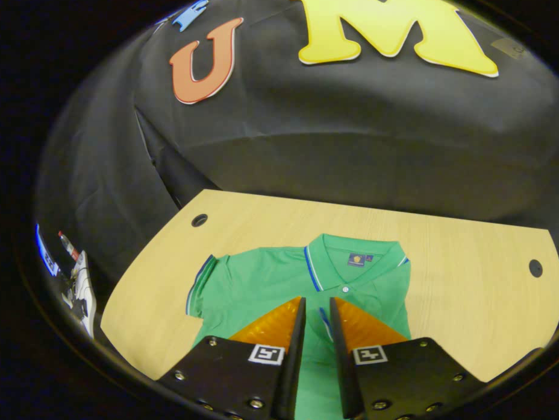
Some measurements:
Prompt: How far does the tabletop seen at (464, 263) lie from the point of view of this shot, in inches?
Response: It's 8.0 in away.

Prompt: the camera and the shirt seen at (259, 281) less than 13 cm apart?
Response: No

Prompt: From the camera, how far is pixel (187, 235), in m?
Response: It's about 0.471 m away.

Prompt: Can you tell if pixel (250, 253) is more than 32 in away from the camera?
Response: No

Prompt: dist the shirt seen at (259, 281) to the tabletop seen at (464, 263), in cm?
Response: It comes to 36.2 cm.

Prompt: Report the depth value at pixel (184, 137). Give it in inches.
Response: Close to 20.6 in.

